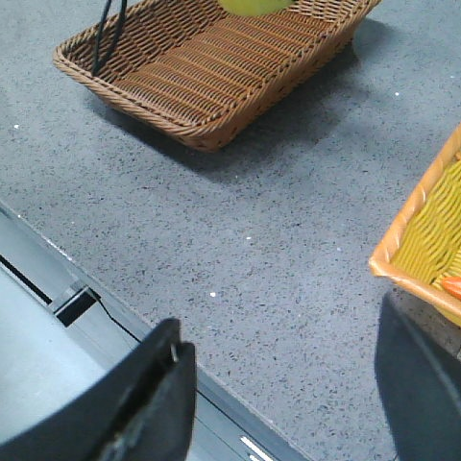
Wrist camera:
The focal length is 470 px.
To look directly at the yellow wicker basket near [434, 240], should a person facing the camera head-on turn right or left? Left
To remove the part of the yellow wicker basket near [434, 240] from the shot by discarding one half, left or right, which half goes? Right
